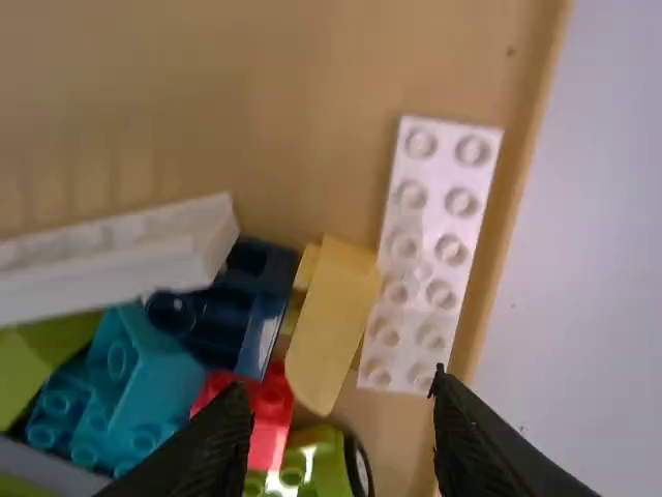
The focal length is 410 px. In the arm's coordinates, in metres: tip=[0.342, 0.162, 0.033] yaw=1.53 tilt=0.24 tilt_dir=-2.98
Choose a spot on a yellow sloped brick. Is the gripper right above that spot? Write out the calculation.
Yellow sloped brick: pixel (331, 328)
Spot straight below the gripper: (346, 345)
Offset right in the picture ≈ -0.004 m
Offset up in the picture ≈ 0.005 m
Picture right, in the arm's axes = (cos(yaw), sin(yaw)) = (cos(1.53), sin(1.53)) = (0.041, 0.999)
Picture up, in the arm's axes = (-sin(yaw), cos(yaw)) = (-0.999, 0.041)
Move = offset right · picture right + offset up · picture up = -0.004 · (0.041, 0.999) + 0.005 · (-0.999, 0.041) = (-0.005, -0.004) m
New position = tip + move = (0.342, 0.162) + (-0.005, -0.004) = (0.337, 0.158) m
Length of the move = √((-0.005)² + (-0.004)²) = 0.006 m
Lined up (within 0.02 m)? 0.006 < 0.02, so yes
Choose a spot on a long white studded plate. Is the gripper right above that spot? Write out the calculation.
Long white studded plate: pixel (431, 254)
Spot straight below the gripper: (346, 345)
Offset right in the picture ≈ 0.028 m
Offset up in the picture ≈ 0.023 m
Picture right, in the arm's axes = (cos(yaw), sin(yaw)) = (cos(1.53), sin(1.53)) = (0.041, 0.999)
Picture up, in the arm's axes = (-sin(yaw), cos(yaw)) = (-0.999, 0.041)
Move = offset right · picture right + offset up · picture up = 0.028 · (0.041, 0.999) + 0.023 · (-0.999, 0.041) = (-0.022, 0.029) m
New position = tip + move = (0.342, 0.162) + (-0.022, 0.029) = (0.320, 0.191) m
Length of the move = √((-0.022)² + 0.029²) = 0.036 m
Lined up (within 0.02 m)? 0.036 ≥ 0.02, so no
